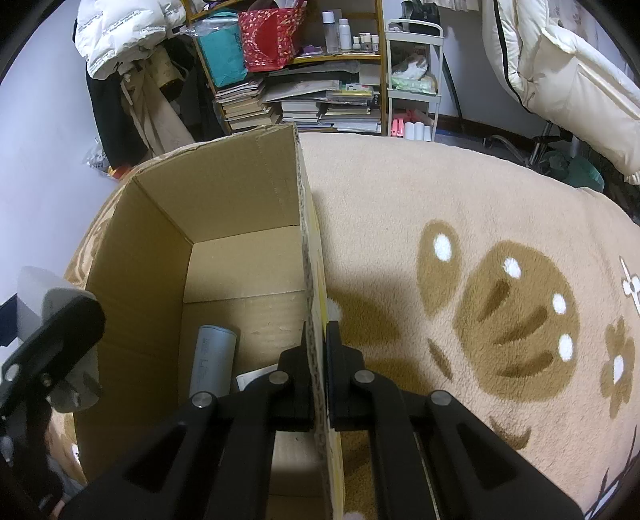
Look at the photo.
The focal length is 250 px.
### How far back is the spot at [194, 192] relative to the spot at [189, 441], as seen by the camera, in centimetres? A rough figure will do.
It's 13 centimeters deeper.

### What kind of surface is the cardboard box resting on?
It is resting on a soft beige blanket with a brown cartoon pattern.

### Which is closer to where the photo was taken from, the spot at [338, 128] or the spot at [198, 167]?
The spot at [198, 167] is nearer.

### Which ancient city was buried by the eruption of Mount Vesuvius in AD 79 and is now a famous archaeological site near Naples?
The city was Pompeii.

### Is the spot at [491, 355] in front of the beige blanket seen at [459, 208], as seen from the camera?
yep

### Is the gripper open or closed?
Nearly or fully closed

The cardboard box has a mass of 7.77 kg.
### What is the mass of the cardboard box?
The cardboard box has a mass of 7.77 kg.

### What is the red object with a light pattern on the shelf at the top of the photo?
It looks like a red patterned bag.

